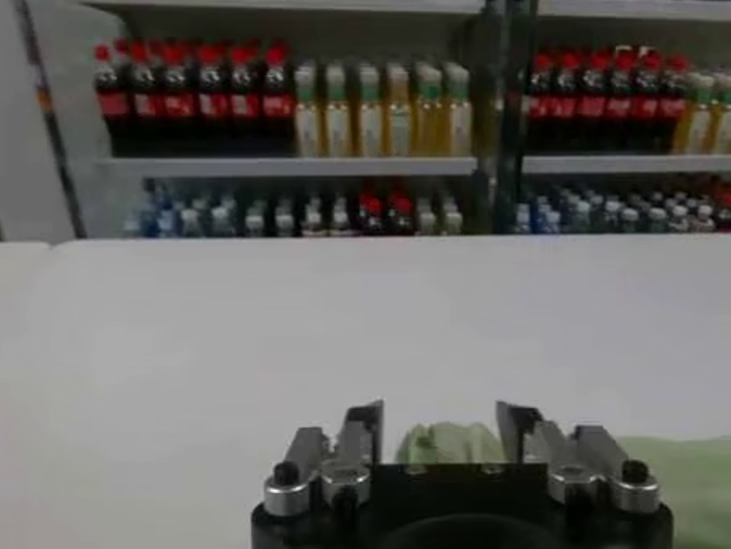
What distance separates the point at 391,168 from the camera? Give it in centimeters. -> Around 128.7 centimeters.
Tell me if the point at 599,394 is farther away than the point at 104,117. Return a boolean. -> False
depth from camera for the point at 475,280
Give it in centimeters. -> Around 52.4 centimeters.
